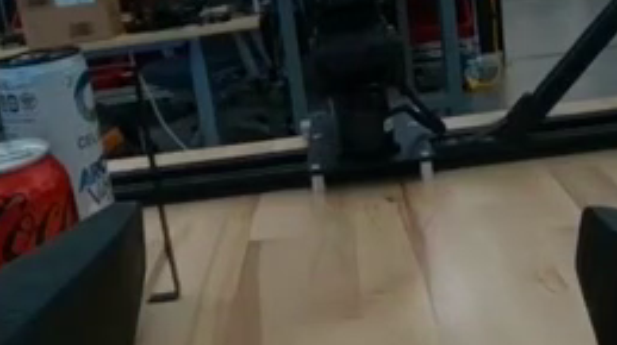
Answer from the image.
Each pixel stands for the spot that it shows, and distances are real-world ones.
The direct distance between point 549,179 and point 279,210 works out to 25.0 centimetres.
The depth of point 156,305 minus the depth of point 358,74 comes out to -17.2 centimetres.
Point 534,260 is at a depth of 56.5 centimetres.
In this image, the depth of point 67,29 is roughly 276.2 centimetres.
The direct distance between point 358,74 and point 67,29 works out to 225.5 centimetres.
